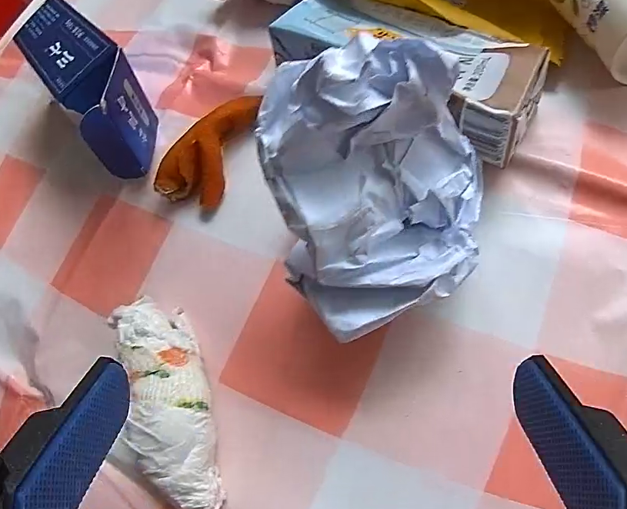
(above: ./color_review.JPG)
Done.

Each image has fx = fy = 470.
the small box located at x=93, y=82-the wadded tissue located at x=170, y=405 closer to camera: the wadded tissue
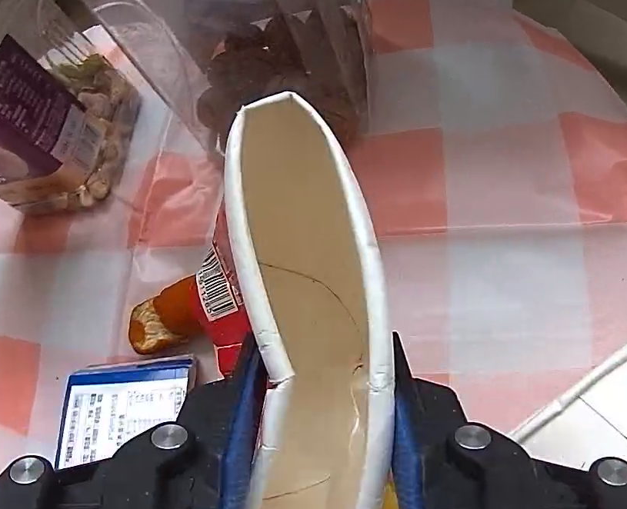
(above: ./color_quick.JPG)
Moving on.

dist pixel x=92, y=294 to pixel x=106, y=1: 15.5 centimeters
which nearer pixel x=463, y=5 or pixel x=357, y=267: pixel x=357, y=267
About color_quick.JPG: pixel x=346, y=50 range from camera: 19.5 centimeters
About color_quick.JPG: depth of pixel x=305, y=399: 10.6 centimeters
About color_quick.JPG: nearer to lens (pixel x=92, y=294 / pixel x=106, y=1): pixel x=106, y=1
